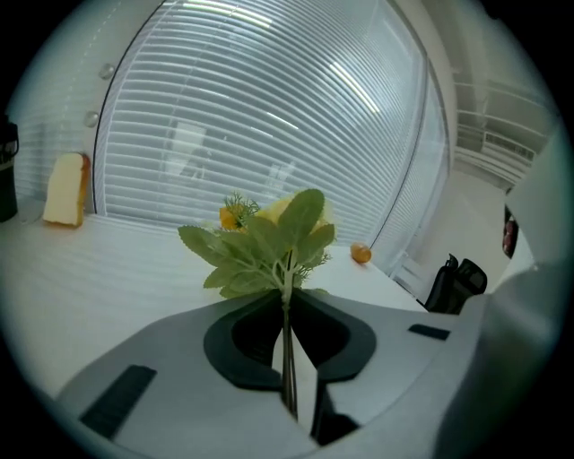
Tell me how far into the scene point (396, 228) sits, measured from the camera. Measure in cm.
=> around 76.7 cm
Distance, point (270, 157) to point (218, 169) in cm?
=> around 11.5 cm
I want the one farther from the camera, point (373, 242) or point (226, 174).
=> point (373, 242)
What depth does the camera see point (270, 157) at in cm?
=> around 28.1 cm
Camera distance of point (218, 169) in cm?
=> around 24.5 cm
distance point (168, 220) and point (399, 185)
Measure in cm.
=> around 97.0 cm
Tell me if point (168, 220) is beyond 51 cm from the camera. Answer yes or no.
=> no
